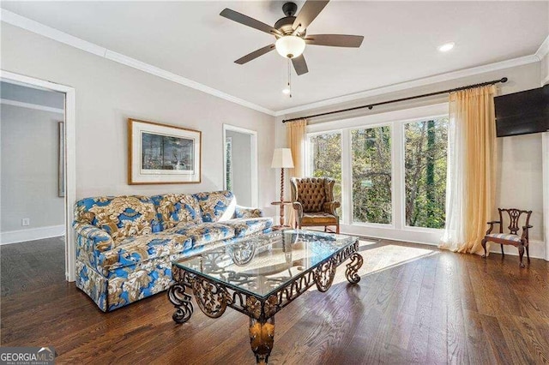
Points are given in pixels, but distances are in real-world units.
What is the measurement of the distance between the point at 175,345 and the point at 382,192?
3.87 meters

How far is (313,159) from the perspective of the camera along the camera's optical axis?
5.15m

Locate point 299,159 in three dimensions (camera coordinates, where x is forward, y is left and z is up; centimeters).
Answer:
(506, -51, 46)

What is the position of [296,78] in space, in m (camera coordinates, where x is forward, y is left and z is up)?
(3.71, -0.32, 1.55)

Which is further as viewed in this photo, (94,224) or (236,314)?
(94,224)

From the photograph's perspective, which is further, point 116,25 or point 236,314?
point 116,25

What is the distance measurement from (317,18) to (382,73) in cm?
169

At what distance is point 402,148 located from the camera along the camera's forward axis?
416 cm

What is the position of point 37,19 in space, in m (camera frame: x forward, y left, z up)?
(2.31, 2.19, 1.51)

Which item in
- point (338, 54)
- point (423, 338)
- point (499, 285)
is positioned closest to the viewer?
point (423, 338)

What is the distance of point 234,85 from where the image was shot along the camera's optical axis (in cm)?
394

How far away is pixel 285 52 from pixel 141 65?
2.14 meters

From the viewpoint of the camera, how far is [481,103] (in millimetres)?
3375

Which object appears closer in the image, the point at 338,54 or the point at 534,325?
the point at 534,325

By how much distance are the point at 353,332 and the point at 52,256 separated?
397cm

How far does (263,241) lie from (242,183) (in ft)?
12.2

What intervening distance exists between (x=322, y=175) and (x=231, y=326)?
3.67 m

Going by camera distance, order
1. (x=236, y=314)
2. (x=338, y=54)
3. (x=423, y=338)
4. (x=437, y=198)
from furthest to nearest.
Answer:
1. (x=437, y=198)
2. (x=338, y=54)
3. (x=236, y=314)
4. (x=423, y=338)

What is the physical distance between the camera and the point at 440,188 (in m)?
3.89

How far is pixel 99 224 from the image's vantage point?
8.09 ft

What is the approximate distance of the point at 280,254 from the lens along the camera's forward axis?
2.12m

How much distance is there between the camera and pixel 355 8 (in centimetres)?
218

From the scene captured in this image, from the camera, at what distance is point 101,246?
2031 mm
